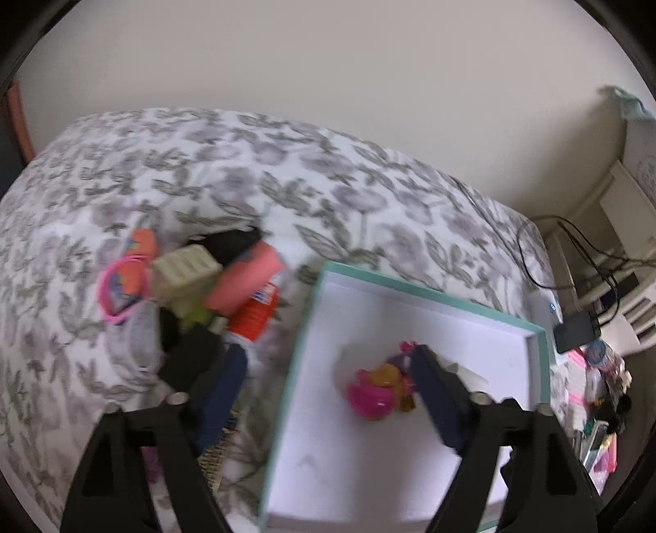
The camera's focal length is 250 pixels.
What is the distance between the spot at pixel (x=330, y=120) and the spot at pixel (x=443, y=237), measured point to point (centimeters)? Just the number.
27.5
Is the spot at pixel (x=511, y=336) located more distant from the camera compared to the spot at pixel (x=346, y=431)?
Yes
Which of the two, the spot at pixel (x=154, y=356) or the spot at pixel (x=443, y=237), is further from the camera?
spot at pixel (x=443, y=237)
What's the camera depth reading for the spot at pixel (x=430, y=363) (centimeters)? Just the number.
9.7
